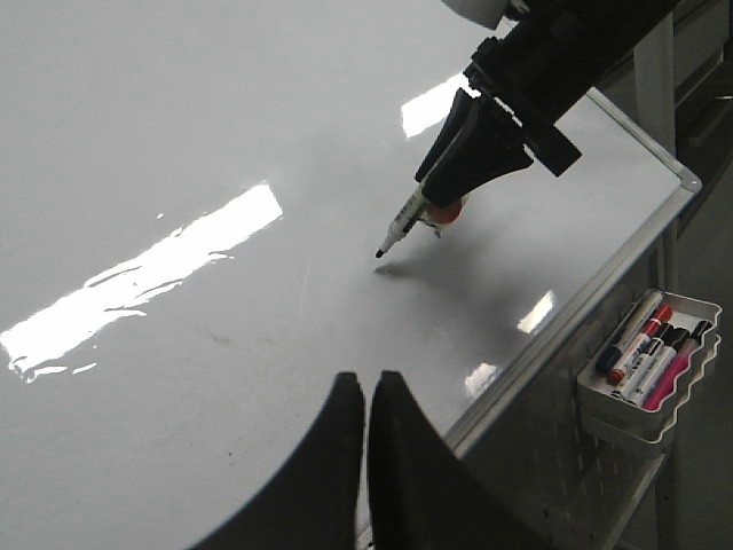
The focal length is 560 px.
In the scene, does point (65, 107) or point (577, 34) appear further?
point (65, 107)

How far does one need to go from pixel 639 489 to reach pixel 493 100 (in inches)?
26.69

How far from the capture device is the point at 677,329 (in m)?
0.648

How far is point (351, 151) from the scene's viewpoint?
479 mm

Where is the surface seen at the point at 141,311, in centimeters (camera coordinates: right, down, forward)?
(-14.2, 3.7, 35.6)

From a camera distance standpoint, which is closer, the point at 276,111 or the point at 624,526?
the point at 276,111

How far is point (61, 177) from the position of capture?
1.240ft

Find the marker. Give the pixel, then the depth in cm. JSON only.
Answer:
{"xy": [403, 221], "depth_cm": 39.7}

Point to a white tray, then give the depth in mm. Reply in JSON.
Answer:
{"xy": [676, 395], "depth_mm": 571}

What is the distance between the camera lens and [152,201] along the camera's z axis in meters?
0.394

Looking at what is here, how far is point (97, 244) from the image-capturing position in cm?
36.6

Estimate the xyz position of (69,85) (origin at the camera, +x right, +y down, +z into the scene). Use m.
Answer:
(-0.215, -0.120, 0.411)

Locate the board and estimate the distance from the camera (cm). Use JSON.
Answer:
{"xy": [173, 138], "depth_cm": 42.3}

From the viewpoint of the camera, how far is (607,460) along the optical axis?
27.87 inches

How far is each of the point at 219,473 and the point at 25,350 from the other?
13.1 cm

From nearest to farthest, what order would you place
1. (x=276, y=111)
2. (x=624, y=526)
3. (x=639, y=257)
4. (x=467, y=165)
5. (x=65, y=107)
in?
1. (x=467, y=165)
2. (x=65, y=107)
3. (x=276, y=111)
4. (x=639, y=257)
5. (x=624, y=526)

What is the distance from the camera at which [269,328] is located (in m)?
0.378

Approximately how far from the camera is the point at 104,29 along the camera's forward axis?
1.463 ft

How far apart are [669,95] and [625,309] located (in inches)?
9.68

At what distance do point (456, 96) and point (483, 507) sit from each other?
0.339m
